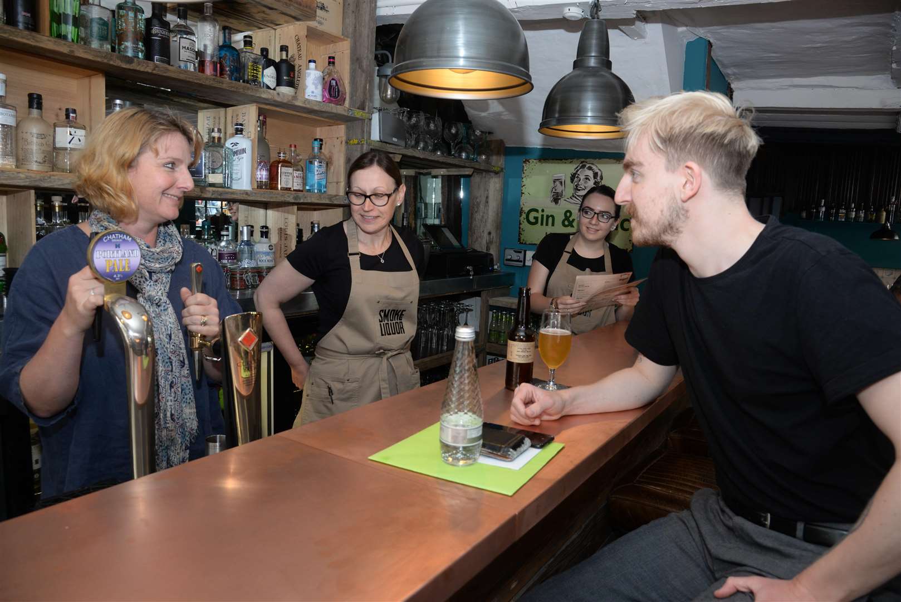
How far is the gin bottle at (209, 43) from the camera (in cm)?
312.7
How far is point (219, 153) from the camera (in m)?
3.254
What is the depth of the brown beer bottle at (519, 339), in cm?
182.0
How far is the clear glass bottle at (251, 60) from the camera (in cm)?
328.3
